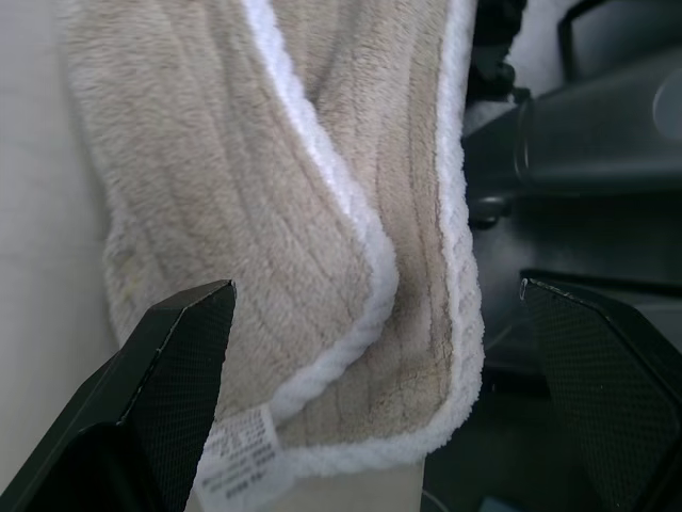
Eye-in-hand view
I'd like the distance from the camera to the spot at pixel <539, 154>. [centimetres] Leave out the unit.
Answer:
35.7
The spot at pixel <474, 393>: more than 8 centimeters from the lens or not? Yes or no?
Answer:
Yes.
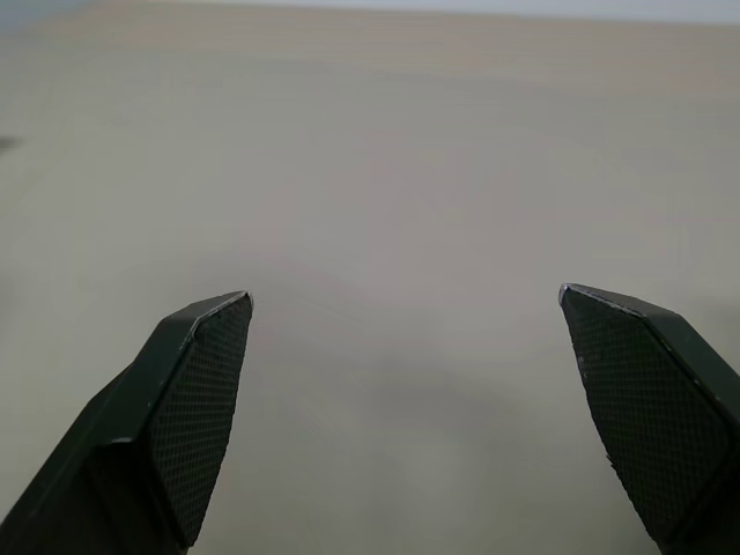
I'd like the distance from the camera to the spot at pixel <664, 535>. [centimetres] Leave out the unit.
Answer:
6.7
The spot at pixel <593, 308>: more than 4 centimeters from the lens or not? Yes or no?
Answer:
Yes.
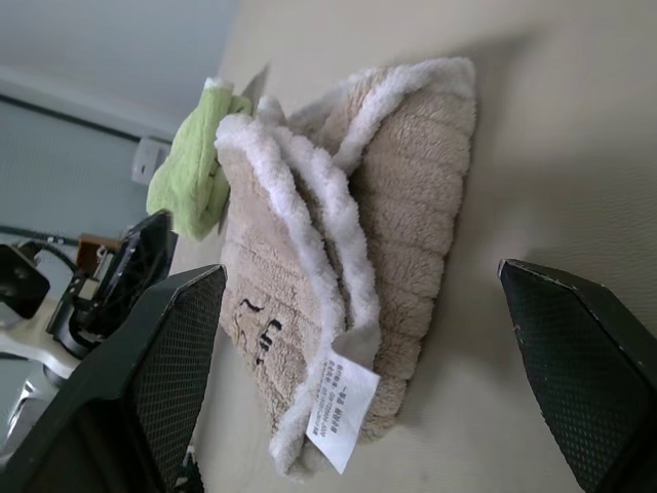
I'd like the distance from the camera to the spot at pixel <508, 331>. [centimetres] Leave out the unit.
Answer:
9.3
The spot at pixel <499, 307>: more than 20 centimeters from the lens or not? Yes or no?
Answer:
No.
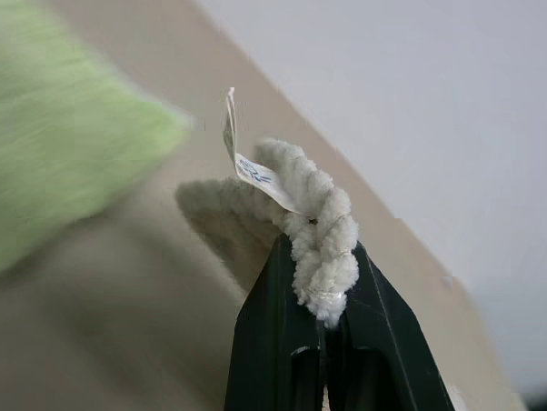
I'd like the distance from the camera to the spot at pixel <332, 325>. [centimetres] Leave out the unit.
Answer:
6.4
The spot at pixel <398, 297>: more than 20 centimeters from the lens or not? Yes or no?
Answer:
No.
